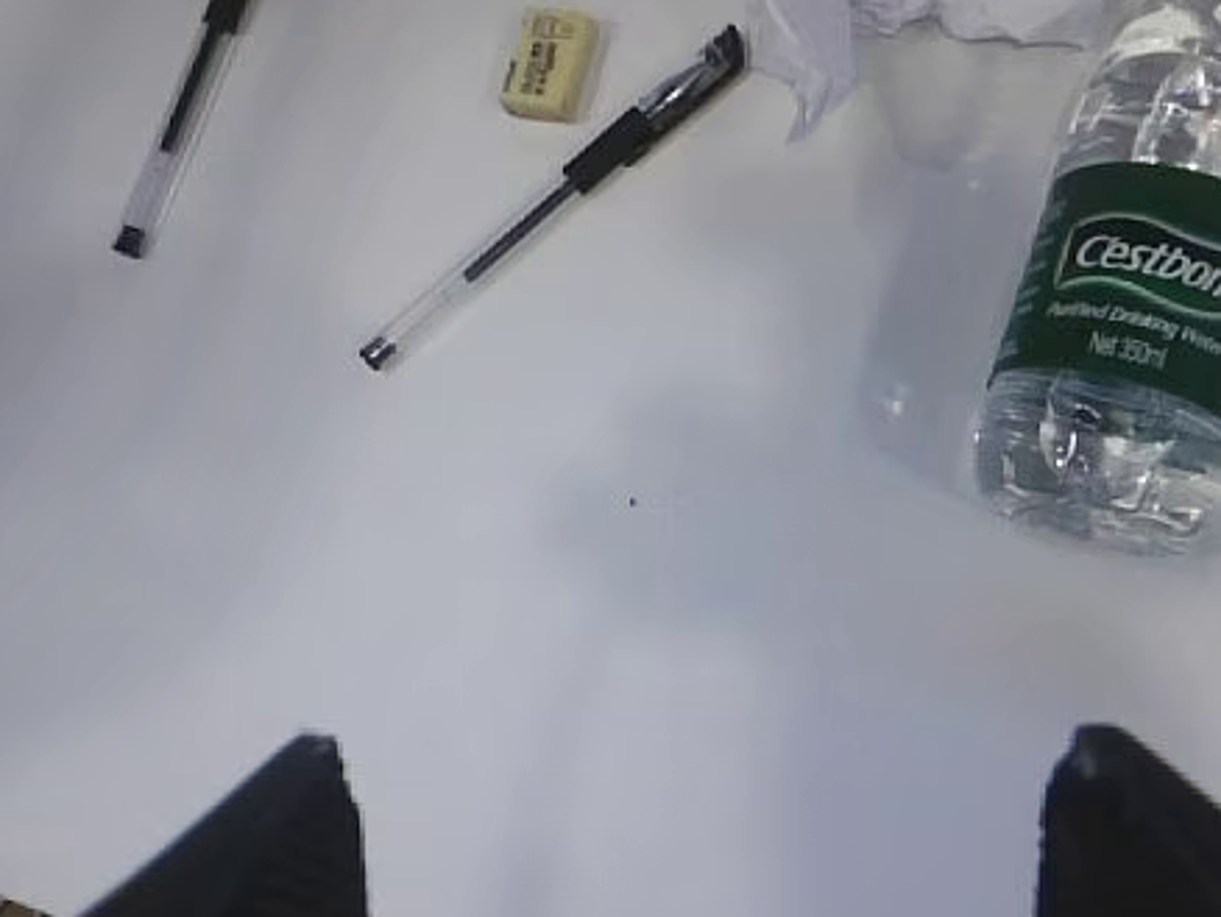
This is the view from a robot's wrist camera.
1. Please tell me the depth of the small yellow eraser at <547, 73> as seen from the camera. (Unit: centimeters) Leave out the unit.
41.9
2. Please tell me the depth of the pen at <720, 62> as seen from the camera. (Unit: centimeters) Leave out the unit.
41.2
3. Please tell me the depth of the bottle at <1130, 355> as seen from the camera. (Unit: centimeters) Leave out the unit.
31.1
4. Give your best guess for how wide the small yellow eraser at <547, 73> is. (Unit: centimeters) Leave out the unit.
2.3
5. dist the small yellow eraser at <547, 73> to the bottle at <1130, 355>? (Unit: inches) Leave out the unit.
8.0
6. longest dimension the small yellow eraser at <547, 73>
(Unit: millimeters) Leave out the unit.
35
